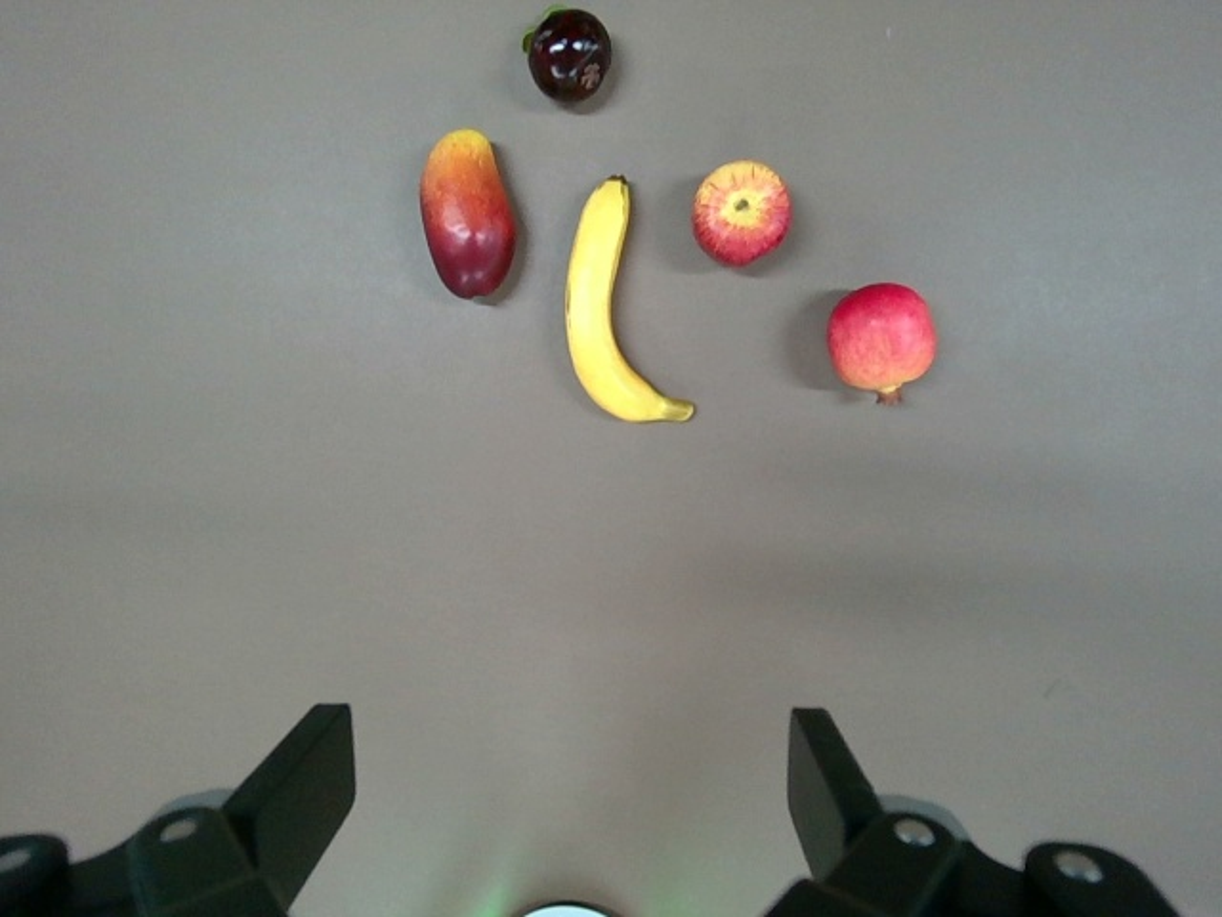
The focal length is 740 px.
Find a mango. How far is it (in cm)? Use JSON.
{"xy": [464, 201], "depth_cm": 53.4}
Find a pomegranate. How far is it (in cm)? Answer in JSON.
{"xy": [881, 329], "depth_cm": 51.4}
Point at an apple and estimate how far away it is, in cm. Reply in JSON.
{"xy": [739, 209], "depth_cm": 51.3}
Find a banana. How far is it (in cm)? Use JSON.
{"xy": [608, 381], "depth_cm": 56.8}
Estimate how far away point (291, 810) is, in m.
0.123
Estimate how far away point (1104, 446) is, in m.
0.583
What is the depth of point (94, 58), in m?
0.583
